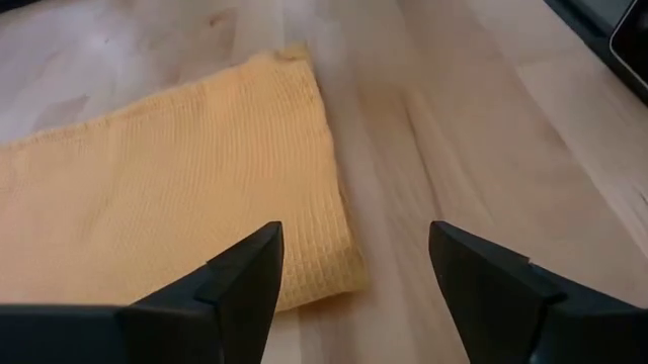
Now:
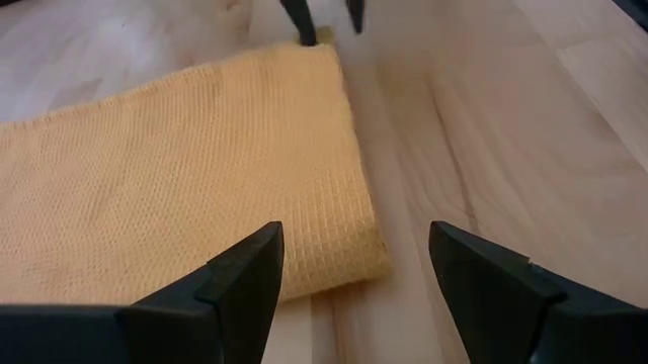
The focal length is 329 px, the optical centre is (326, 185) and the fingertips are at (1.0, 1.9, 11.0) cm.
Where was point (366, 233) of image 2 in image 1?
[342, 252]
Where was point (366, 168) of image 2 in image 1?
[343, 186]
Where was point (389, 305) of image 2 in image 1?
[369, 315]
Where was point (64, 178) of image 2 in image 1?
[53, 197]
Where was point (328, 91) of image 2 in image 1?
[306, 109]
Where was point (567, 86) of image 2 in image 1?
[525, 102]
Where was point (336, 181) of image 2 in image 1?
[315, 203]
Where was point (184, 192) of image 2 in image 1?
[172, 210]
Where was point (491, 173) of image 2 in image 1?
[459, 183]
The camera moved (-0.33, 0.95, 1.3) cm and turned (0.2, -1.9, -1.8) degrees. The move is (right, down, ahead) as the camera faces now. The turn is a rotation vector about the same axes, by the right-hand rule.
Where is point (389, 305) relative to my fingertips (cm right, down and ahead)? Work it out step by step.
In image 1: (369, 315)
Lens distortion: small
With the camera's turn undone = (369, 315) rotated by (-0.2, 1.9, 1.8) degrees = (376, 318)
Disparity in x = 376 - 389 = -13 px
Pixels from centre = 376 - 326 = 50 px
Depth = (focal length × move right - pixels from centre × move ahead) / disparity = (329 × (-0.33) - 50 × 1.3) / (-13) = (-108.57 - 65) / (-13) = -173.57 / (-13) = 13.4 cm
Right of the camera = (x - centre x) × depth / focal length = (389 - 326) × 13.4 / 329 = 2.6 cm
Down from the camera = (y - centre y) × depth / focal length = (305 - 185) × 13.4 / 329 = 4.9 cm
From the fingertips = (right, down, depth) - fingertips = (2.6, 4.9, 13.4) - (1.0, 1.9, 11.0) = (1.6, 3.0, 2.4) cm
Is that point where the fingertips would close? no
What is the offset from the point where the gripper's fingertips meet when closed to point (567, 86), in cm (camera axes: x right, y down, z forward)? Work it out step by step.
In image 1: (525, 102)
Lens distortion: small
With the camera's turn undone = (525, 102) rotated by (-0.2, 1.9, 1.8) degrees = (543, 108)
Disparity in x = 543 - 567 = -24 px
Pixels from centre = 543 - 326 = 217 px
Depth = (focal length × move right - pixels from centre × move ahead) / disparity = (329 × (-0.33) - 217 × 1.3) / (-24) = (-108.57 - 282.1) / (-24) = -390.67 / (-24) = 16.3 cm
Right of the camera ≈ 12.1 cm
Down from the camera ≈ -5.0 cm
From the fingertips = (right, down, depth) - fingertips = (12.1, -5.0, 16.3) - (1.0, 1.9, 11.0) = (11.1, -6.9, 5.3) cm
Is that point where the fingertips would close? no
